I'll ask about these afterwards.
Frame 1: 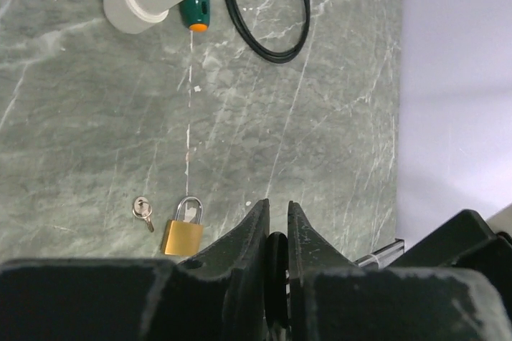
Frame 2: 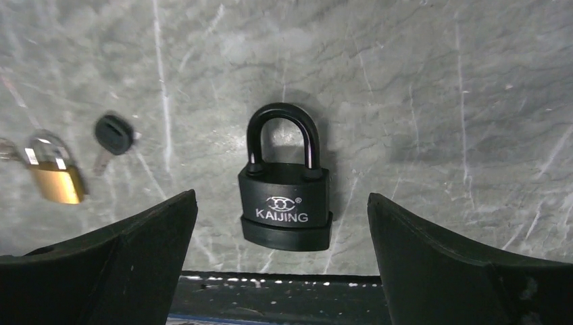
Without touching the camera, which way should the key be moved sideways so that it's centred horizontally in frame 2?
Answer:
right
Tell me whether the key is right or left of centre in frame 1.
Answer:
left
